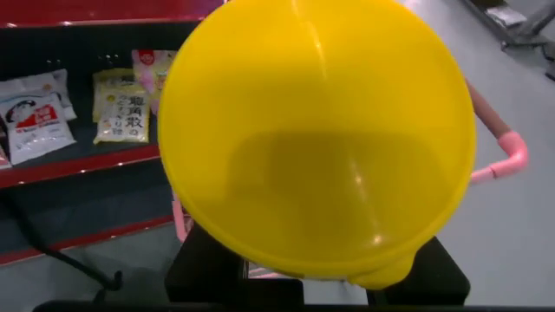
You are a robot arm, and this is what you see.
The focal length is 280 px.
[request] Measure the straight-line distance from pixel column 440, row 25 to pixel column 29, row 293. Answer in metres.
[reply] 3.02m
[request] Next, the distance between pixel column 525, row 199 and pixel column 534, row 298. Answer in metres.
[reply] 0.55m
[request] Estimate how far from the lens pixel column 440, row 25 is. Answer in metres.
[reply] 2.33m
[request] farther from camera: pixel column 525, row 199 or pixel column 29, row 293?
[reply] pixel column 525, row 199
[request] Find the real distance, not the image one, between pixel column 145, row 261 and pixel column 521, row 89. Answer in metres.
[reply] 2.78m
